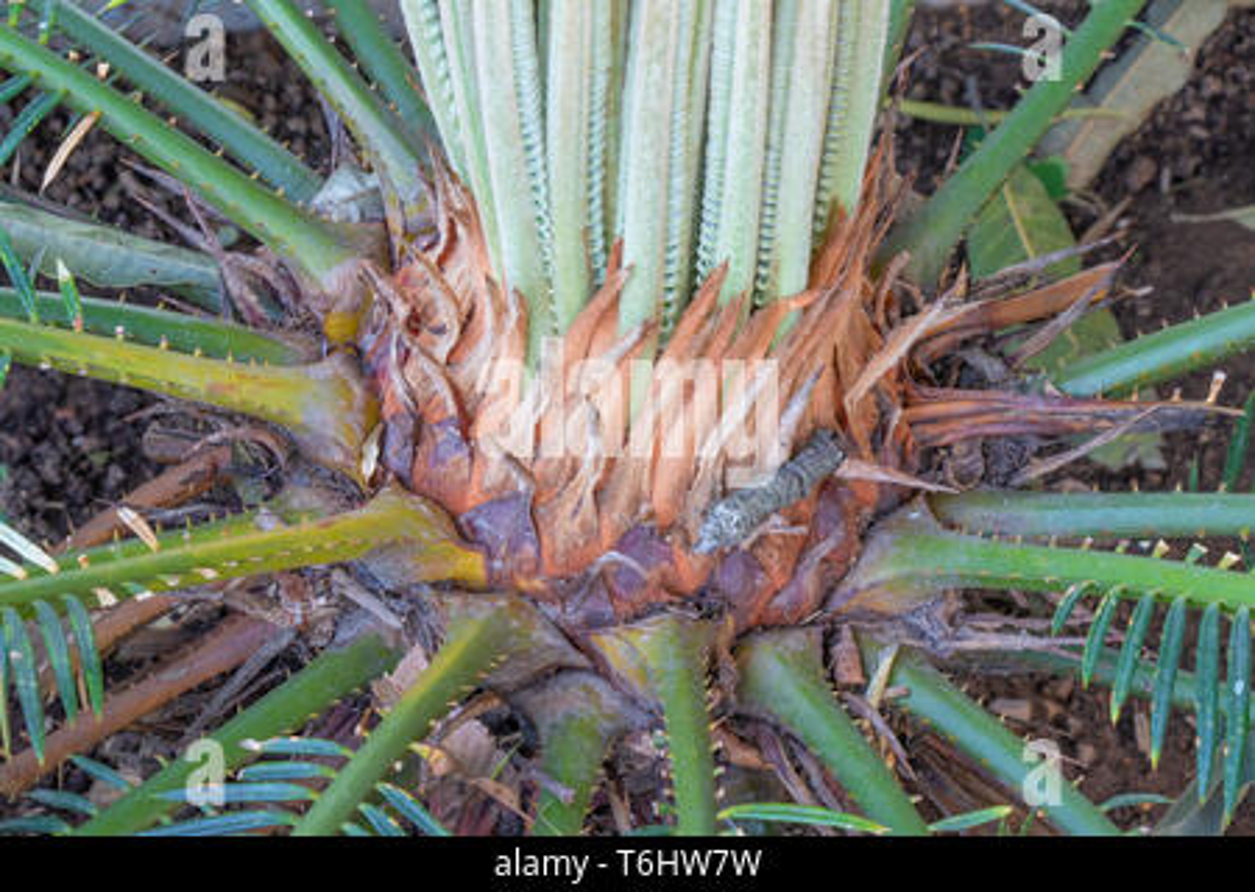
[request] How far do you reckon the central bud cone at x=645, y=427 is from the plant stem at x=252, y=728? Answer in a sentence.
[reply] They're about 0.154m apart.
